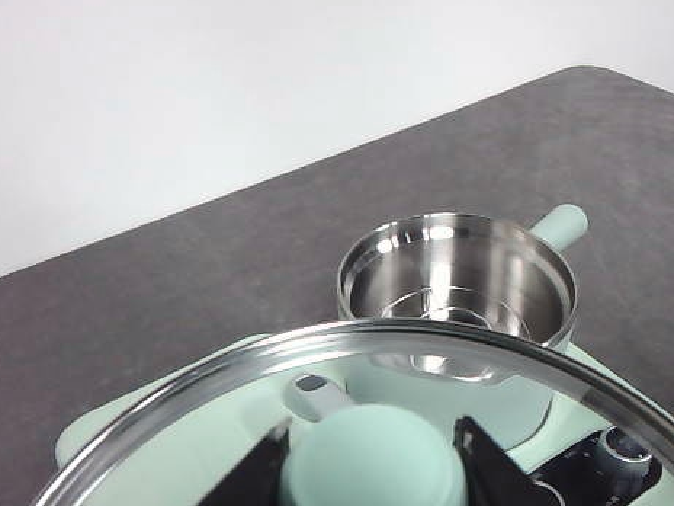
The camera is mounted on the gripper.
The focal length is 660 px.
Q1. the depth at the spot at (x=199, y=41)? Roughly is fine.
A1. Estimated at 69 cm.

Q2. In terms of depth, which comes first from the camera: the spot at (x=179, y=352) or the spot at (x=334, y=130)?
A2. The spot at (x=179, y=352) is nearer.

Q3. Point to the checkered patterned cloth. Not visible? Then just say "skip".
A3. skip

